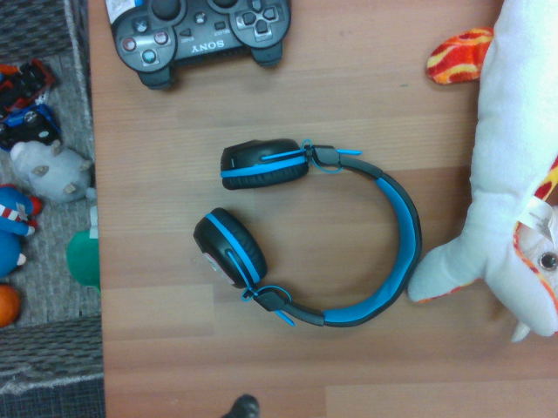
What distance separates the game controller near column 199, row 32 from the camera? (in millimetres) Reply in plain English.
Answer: The distance from the camera to the game controller near column 199, row 32 is 406 millimetres.
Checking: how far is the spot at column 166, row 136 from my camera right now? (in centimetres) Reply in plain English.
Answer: From where the picture was taken, the spot at column 166, row 136 is about 43.3 centimetres away.
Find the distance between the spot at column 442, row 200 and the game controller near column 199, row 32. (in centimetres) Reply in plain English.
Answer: The actual distance between the spot at column 442, row 200 and the game controller near column 199, row 32 is close to 23.1 centimetres.
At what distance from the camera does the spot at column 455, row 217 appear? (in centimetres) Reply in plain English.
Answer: The spot at column 455, row 217 is at a depth of 42.3 centimetres.
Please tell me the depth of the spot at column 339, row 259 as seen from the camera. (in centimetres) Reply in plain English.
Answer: The spot at column 339, row 259 sits 42.6 centimetres from the camera.
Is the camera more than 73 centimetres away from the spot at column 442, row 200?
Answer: No.
